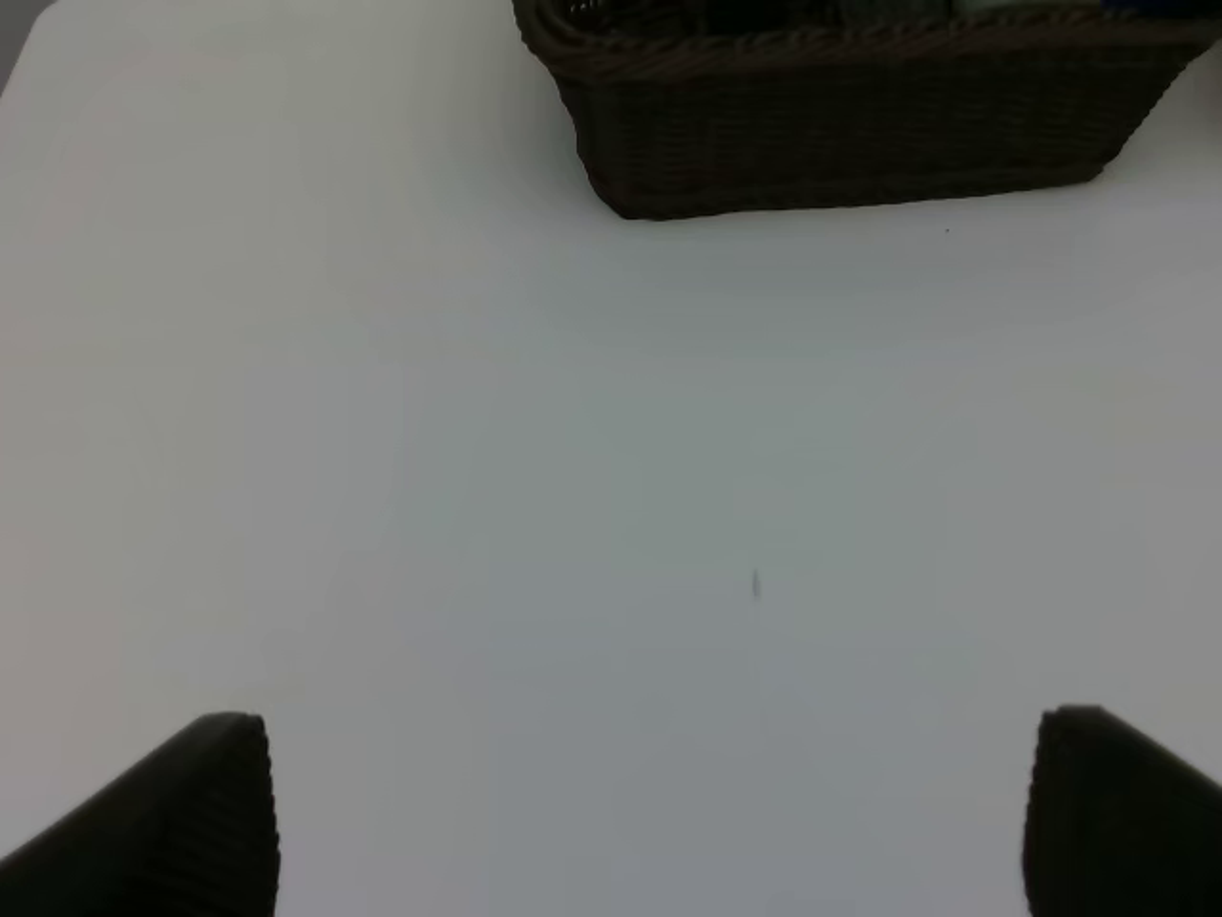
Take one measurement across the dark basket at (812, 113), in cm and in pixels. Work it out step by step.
Physical span ≈ 23.9 cm
Edges: (569, 109), (1148, 109)
Apparent span = 1148 - 569 = 579 px
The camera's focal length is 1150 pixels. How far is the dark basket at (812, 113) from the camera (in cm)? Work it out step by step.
Depth = focal length * physical span / apparent span = 1150 * 23.9 / 579 = 47.5 cm
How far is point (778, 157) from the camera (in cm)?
49.0
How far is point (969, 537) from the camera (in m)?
0.434
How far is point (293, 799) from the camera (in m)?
0.377
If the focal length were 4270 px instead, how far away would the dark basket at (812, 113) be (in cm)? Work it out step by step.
Depth = focal length * physical span / apparent span = 4270 * 23.9 / 579 = 176.3 cm
